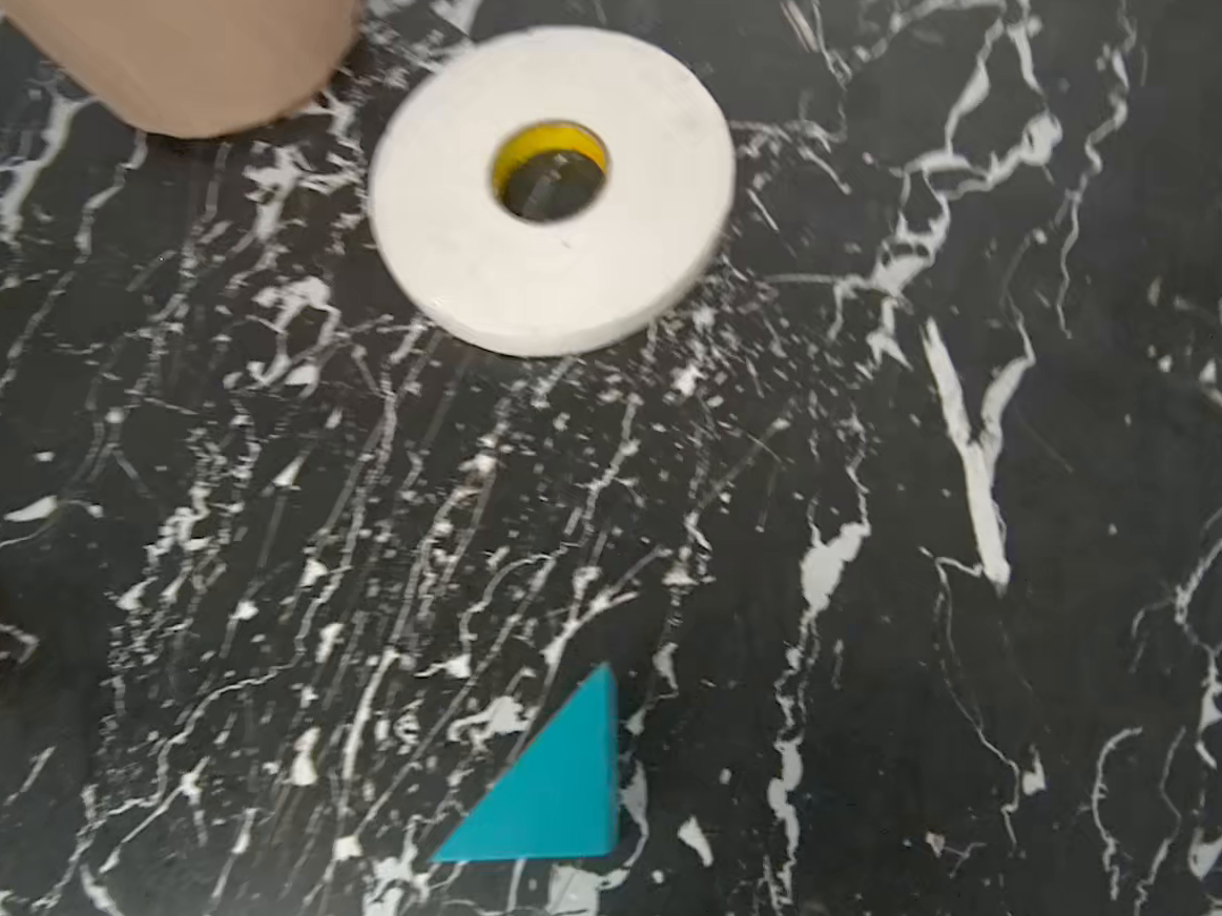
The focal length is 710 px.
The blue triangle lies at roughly 16 cm from the camera.
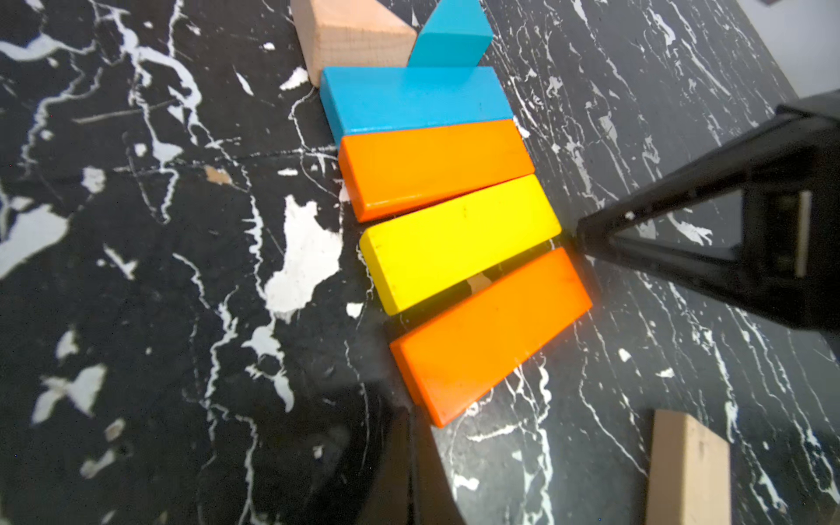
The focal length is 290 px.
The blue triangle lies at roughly 13 cm from the camera.
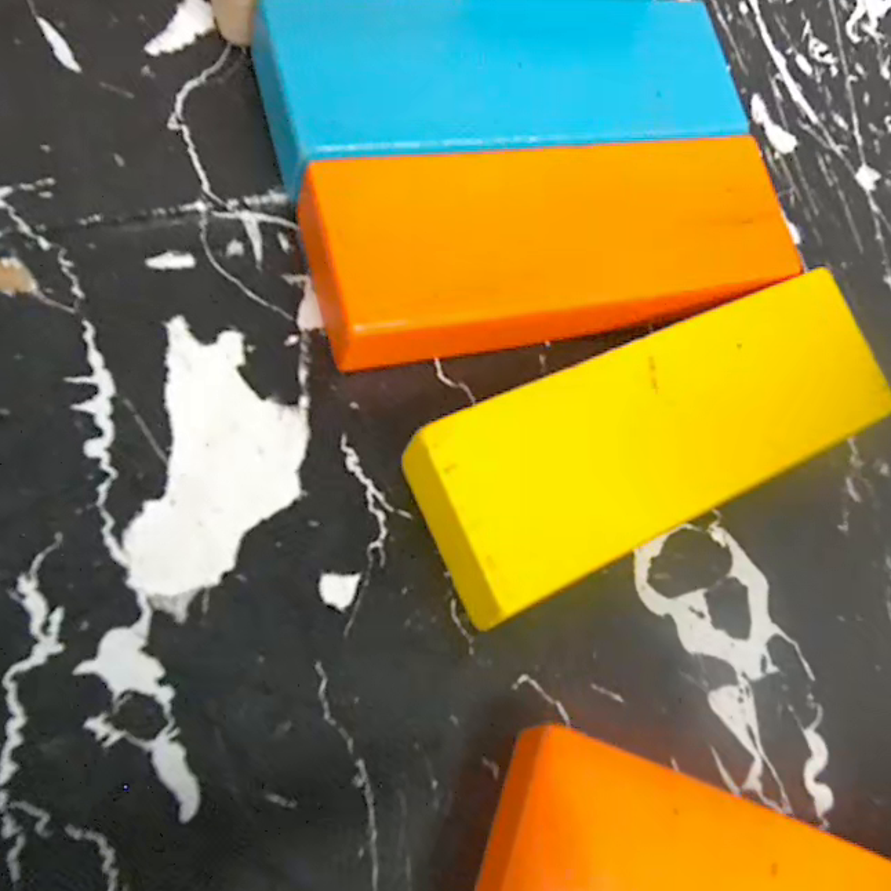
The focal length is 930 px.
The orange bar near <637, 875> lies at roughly 13 cm from the camera.
